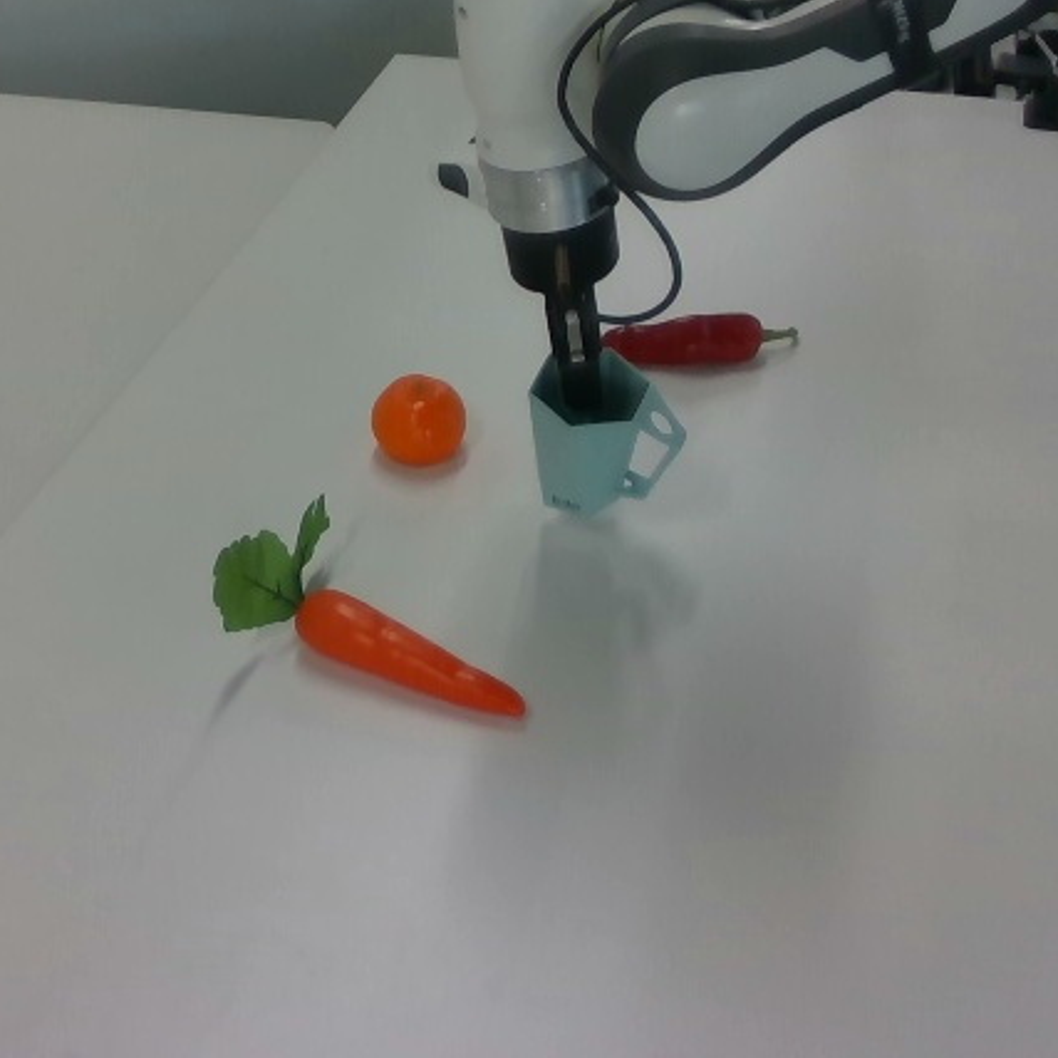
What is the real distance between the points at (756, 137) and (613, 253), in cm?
19.2
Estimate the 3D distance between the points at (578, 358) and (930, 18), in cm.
31.0
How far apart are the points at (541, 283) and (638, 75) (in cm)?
20.9
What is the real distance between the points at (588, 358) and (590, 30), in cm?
21.7
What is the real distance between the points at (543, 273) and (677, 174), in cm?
17.5
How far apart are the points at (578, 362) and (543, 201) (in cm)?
11.7
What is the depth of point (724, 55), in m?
0.790
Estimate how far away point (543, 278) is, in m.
0.990
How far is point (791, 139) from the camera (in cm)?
82.0
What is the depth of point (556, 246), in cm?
97.9
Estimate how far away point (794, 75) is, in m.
0.791
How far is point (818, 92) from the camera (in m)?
0.798
